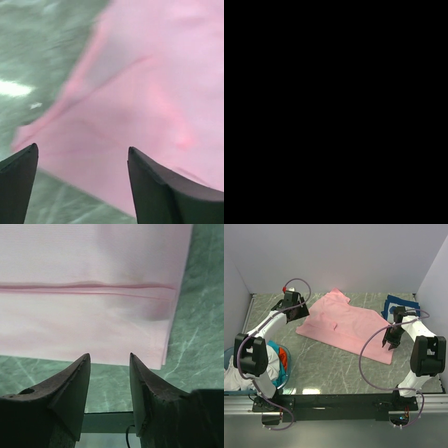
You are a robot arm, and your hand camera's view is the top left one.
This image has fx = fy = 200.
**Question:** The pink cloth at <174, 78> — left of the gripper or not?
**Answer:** no

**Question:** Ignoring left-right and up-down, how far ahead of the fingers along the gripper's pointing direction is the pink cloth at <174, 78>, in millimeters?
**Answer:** 169 mm

